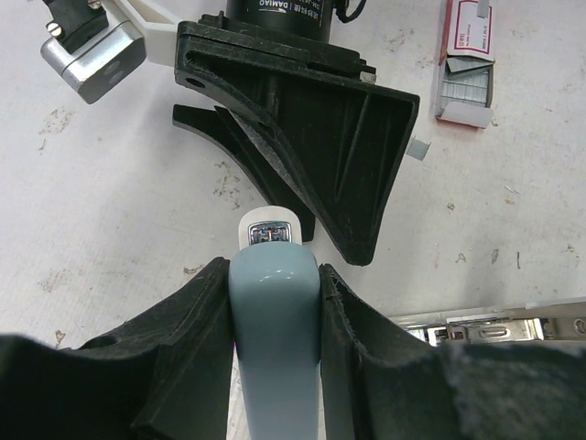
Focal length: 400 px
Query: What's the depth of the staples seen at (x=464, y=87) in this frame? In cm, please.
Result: 29.9 cm.
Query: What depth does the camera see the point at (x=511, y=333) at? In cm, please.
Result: 22.0 cm.
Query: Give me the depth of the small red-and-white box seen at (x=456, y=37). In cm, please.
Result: 30.2 cm.
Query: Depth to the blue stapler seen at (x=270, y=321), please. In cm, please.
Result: 11.9 cm.
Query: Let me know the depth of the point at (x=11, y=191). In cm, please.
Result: 28.5 cm.
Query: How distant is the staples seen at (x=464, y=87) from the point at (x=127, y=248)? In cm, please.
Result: 27.4 cm.
